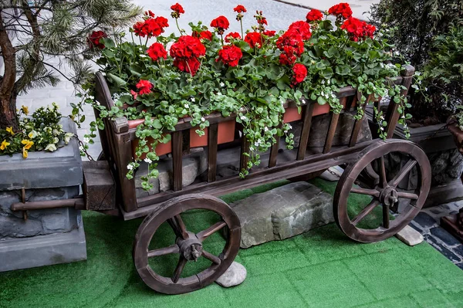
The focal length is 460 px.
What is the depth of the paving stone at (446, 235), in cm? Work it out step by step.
Endpoints: (434, 227), (462, 244)
Physical size ≈ 22.0 cm
Size in pixels = sqrt((462 - 434)^2 + (244 - 227)^2) = 33 px
Depth = focal length * physical size / size in pixels = 460 * 22.0 / 33 = 306.7 cm
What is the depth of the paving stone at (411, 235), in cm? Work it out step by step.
Endpoints: (401, 230), (420, 243)
Physical size ≈ 15.3 cm
Size in pixels = sqrt((420 - 401)^2 + (243 - 230)^2) = 23 px
Depth = focal length * physical size / size in pixels = 460 * 15.3 / 23 = 306.0 cm
